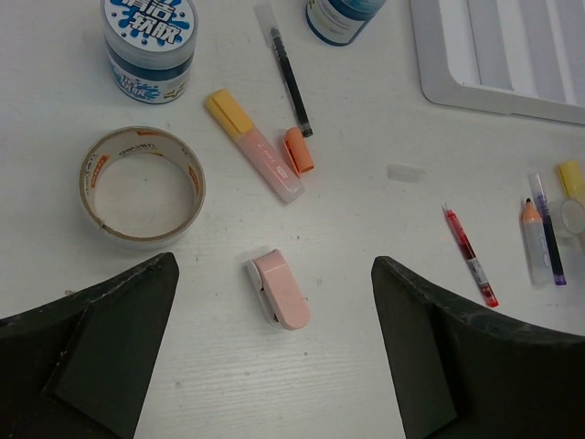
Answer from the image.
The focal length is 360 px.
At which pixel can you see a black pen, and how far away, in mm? (x=291, y=83), 345mm
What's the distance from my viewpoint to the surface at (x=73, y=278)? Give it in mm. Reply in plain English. 262mm from the camera.
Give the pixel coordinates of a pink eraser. (x=281, y=289)
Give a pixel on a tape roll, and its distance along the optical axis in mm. (x=143, y=187), 290mm
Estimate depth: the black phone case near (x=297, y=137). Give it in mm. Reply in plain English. This photo doesn't show any black phone case.
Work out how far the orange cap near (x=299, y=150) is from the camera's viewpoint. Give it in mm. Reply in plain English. Depth: 323mm.
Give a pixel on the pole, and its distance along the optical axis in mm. This photo doesn't show any pole.
